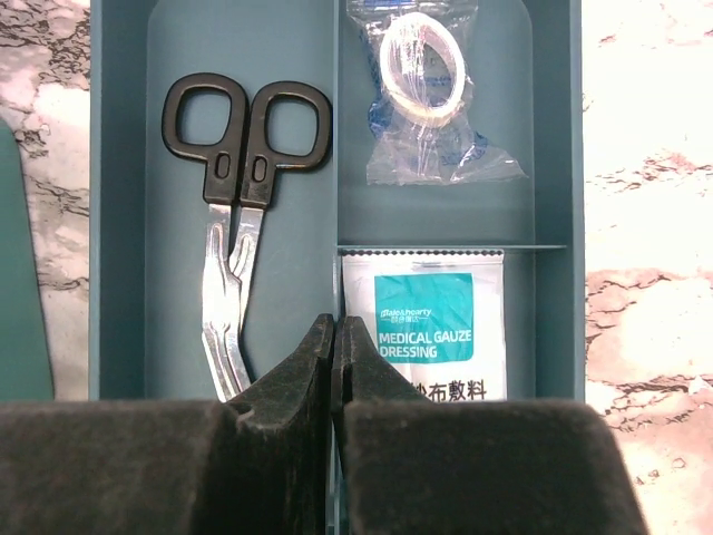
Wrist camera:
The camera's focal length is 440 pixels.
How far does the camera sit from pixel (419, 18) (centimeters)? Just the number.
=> 14.8
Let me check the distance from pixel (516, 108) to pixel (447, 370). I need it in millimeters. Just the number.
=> 97
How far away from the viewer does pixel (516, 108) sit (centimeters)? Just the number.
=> 15.8
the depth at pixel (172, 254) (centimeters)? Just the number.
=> 15.4
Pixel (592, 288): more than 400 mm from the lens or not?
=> no
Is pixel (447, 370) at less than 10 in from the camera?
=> yes
